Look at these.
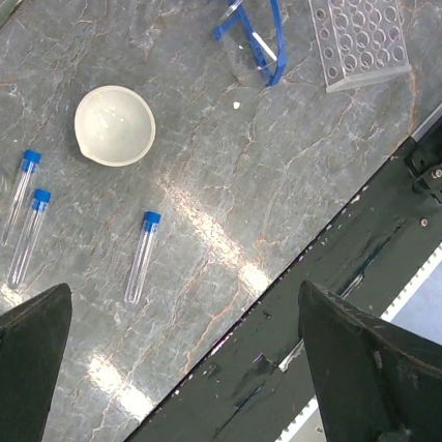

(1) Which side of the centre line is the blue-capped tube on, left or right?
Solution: Left
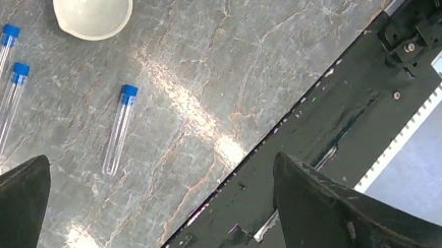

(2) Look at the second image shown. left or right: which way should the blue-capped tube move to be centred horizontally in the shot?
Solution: Right
